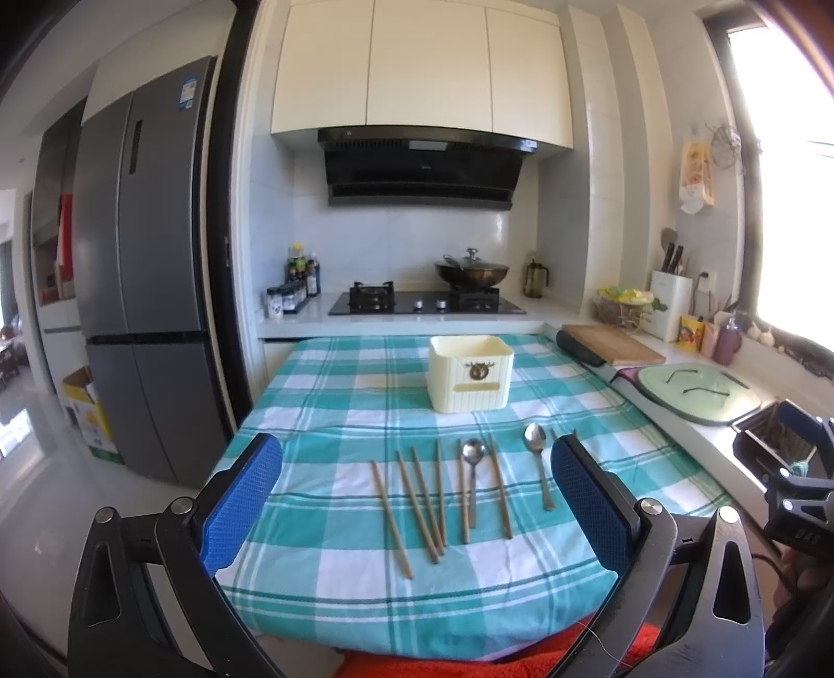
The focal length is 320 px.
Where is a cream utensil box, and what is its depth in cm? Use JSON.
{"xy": [470, 370], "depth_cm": 61.1}
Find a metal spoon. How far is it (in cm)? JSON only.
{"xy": [534, 434], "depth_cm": 53.5}
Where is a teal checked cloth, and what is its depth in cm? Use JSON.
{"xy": [317, 570], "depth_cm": 28.9}
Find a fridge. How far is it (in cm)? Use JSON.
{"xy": [143, 379], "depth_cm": 97.7}
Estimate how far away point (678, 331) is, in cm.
89.8
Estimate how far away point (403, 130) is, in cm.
103.3
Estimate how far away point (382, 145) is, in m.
1.135
